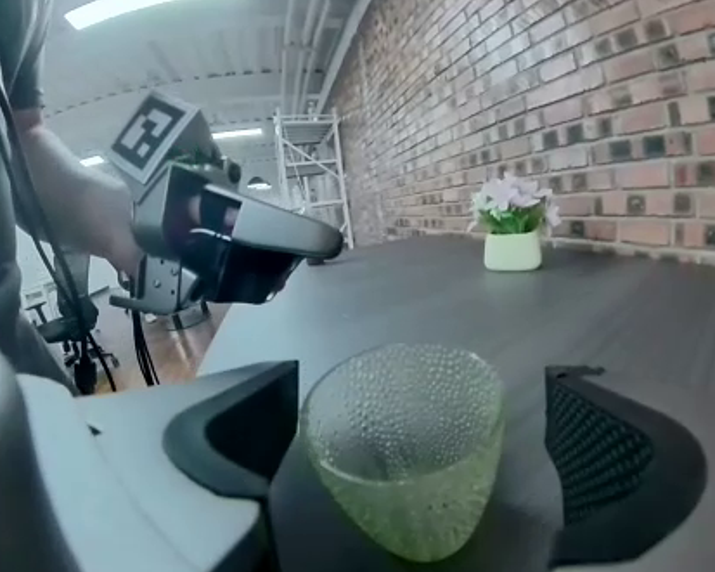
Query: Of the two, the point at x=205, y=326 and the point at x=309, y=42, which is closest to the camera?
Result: The point at x=309, y=42
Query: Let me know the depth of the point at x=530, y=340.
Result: 25 cm
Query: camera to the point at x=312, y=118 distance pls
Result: 238 cm
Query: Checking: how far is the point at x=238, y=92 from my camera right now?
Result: 300 cm
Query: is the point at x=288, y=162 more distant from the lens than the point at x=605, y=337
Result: Yes
